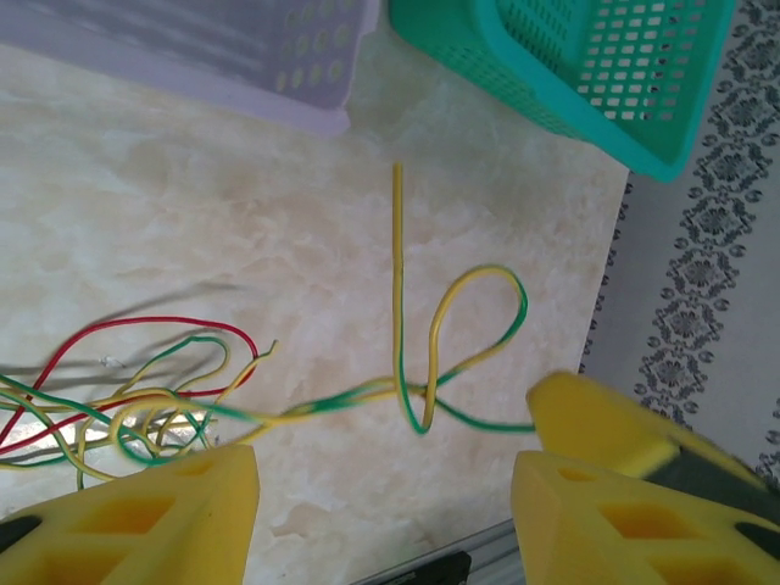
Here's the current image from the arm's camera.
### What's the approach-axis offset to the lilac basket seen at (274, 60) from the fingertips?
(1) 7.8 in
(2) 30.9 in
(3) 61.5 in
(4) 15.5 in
1

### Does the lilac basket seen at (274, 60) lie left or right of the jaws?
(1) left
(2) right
1

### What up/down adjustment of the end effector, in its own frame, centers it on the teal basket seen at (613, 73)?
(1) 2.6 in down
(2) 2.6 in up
2

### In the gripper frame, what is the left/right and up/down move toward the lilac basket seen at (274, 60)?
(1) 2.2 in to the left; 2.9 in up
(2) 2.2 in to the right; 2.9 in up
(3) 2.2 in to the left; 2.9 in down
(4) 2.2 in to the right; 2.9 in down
1

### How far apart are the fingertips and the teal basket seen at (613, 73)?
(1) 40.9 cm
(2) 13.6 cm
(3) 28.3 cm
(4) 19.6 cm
1

